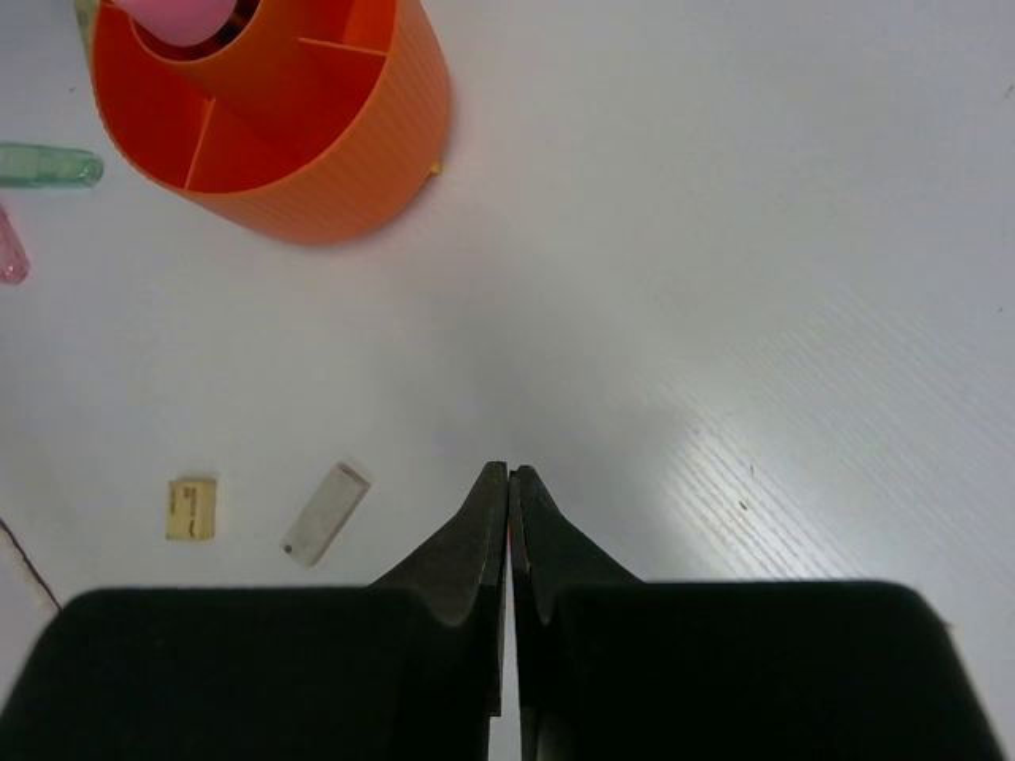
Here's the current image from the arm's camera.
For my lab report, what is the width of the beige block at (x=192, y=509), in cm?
About 2.5 centimeters.
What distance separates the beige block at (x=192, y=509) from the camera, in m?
About 0.341 meters.
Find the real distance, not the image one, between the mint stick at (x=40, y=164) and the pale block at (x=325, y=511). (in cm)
About 28.8 centimeters.
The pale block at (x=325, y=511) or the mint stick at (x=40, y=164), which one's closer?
The pale block.
